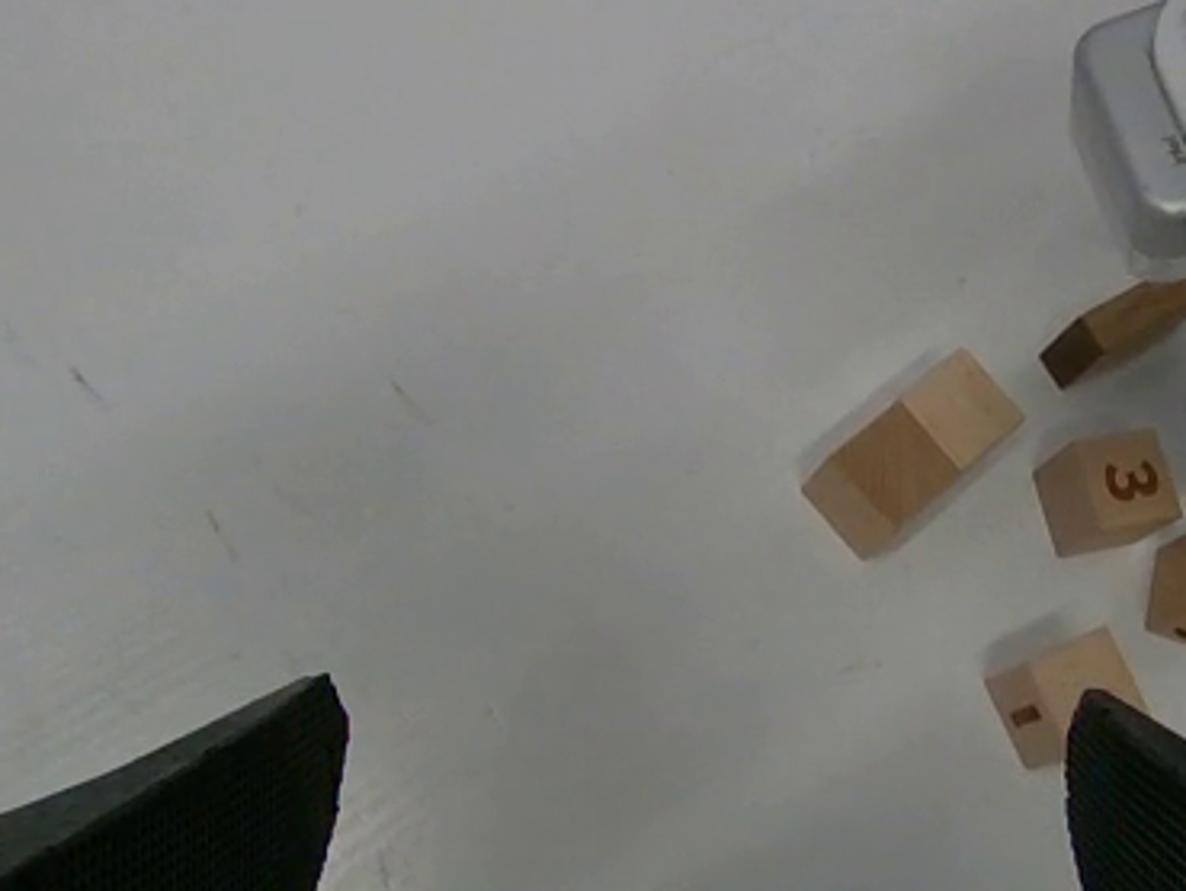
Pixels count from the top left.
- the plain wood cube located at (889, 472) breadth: 2.9 centimetres
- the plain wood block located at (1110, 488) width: 4.0 centimetres
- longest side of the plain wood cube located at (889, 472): 6.5 centimetres
